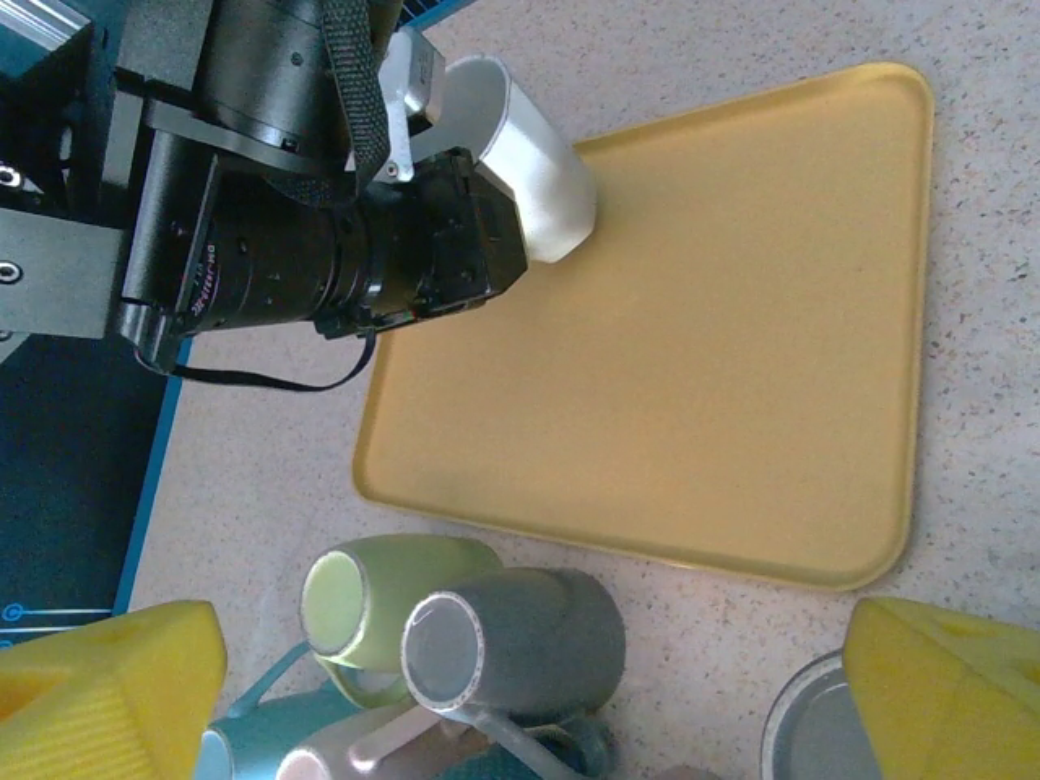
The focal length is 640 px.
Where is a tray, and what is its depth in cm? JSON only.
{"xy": [732, 356], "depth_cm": 34.3}
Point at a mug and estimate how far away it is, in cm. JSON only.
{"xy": [528, 158], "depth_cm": 34.3}
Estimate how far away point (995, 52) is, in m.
0.304
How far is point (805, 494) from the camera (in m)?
0.303
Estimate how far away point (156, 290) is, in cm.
17.7
